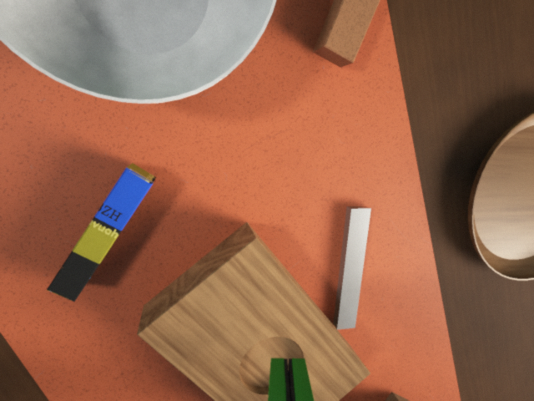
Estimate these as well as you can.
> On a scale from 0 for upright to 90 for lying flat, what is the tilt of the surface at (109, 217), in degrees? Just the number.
90
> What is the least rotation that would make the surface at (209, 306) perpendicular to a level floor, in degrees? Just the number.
90
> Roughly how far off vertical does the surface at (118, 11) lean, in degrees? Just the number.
90
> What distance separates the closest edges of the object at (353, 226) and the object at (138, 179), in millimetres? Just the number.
141
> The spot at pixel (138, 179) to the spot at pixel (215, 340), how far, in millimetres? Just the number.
114
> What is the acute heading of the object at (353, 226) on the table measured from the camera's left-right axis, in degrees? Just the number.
87
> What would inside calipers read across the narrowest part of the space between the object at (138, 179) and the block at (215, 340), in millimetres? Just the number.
41
